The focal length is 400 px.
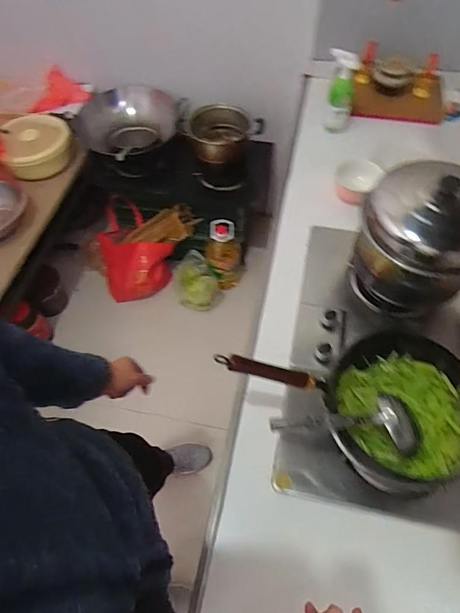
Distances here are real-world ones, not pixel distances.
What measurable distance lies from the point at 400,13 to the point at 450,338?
1053 mm

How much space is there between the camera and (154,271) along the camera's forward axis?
174.5 centimetres

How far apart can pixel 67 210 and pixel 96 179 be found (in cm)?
22.6

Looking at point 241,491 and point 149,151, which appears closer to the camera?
point 241,491

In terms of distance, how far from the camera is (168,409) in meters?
1.576

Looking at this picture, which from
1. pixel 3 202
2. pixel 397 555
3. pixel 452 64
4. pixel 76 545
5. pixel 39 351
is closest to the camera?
pixel 76 545

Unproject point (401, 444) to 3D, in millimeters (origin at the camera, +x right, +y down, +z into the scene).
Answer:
(295, 237, 692)

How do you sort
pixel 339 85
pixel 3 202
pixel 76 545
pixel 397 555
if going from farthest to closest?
pixel 3 202, pixel 339 85, pixel 397 555, pixel 76 545

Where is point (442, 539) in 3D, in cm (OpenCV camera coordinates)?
(37.4, 41.1, 70.9)

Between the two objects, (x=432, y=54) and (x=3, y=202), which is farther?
(x=3, y=202)

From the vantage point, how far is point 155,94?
5.441 feet

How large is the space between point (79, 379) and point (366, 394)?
1.730 feet

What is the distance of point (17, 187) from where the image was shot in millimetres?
1483

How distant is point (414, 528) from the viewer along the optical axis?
0.720m

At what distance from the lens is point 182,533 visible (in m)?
1.315

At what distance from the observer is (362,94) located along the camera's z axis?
134.3 cm

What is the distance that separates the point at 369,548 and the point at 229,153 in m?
1.282

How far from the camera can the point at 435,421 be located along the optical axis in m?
0.737

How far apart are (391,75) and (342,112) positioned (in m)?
0.216

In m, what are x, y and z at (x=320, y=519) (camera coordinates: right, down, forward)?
(0.166, 0.389, 0.736)

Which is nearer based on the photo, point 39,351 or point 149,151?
point 39,351

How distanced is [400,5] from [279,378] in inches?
51.86

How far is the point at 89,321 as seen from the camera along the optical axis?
189.1cm
